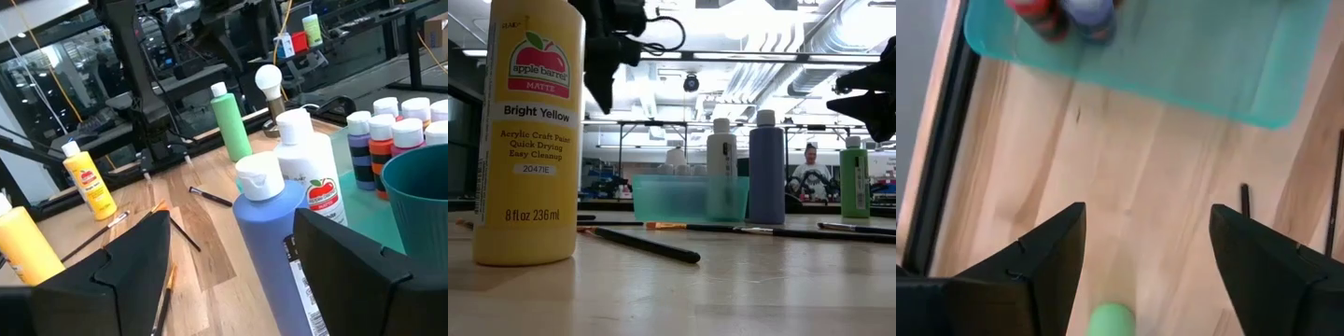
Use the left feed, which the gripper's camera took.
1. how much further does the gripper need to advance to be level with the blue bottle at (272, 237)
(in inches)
Roughly 2.6 in.
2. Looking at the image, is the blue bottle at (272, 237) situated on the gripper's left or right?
Right, no doubt.
